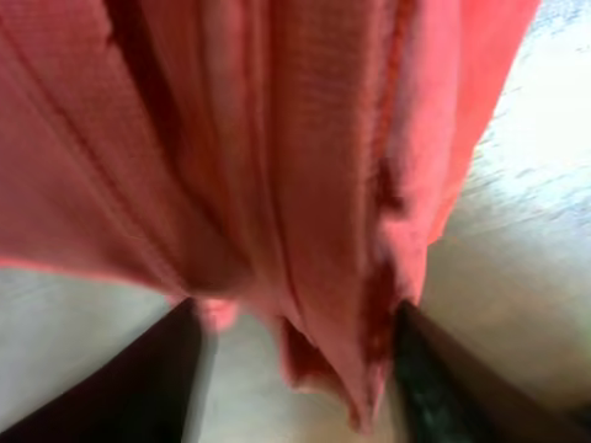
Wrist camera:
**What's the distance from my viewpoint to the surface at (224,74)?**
Relative to the camera, the surface at (224,74) sits at a depth of 10.7cm.

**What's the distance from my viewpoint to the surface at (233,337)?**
Relative to the camera, the surface at (233,337) sits at a depth of 18.7cm.

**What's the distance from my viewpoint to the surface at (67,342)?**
Relative to the camera, the surface at (67,342) sits at a depth of 17.8cm.

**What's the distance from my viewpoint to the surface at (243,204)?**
Relative to the camera, the surface at (243,204) sits at a depth of 13.3cm.

